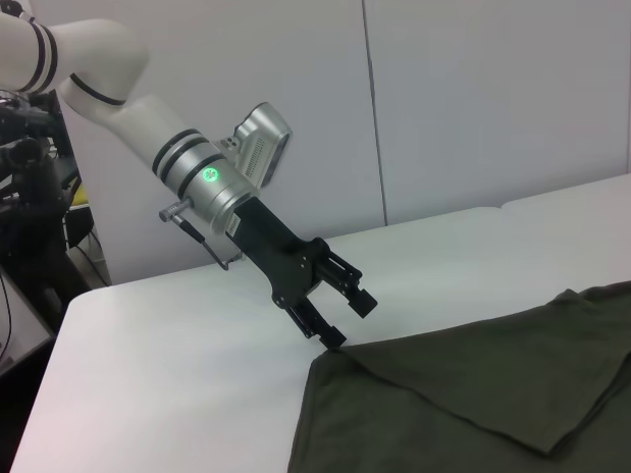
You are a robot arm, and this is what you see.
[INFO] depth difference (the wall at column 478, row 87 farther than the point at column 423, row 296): 21.1 cm.
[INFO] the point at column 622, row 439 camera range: 40.7 cm.
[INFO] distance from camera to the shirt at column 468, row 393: 47.6 cm.
